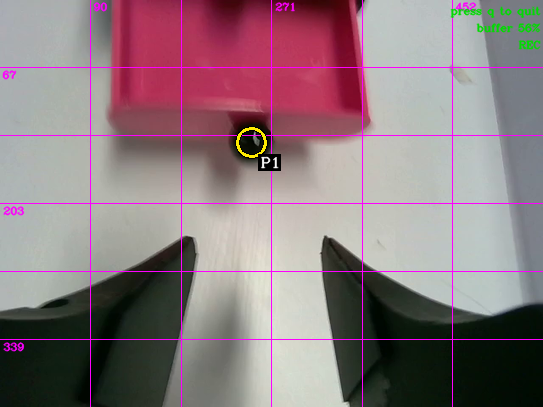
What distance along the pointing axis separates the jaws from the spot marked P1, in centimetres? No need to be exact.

10 cm

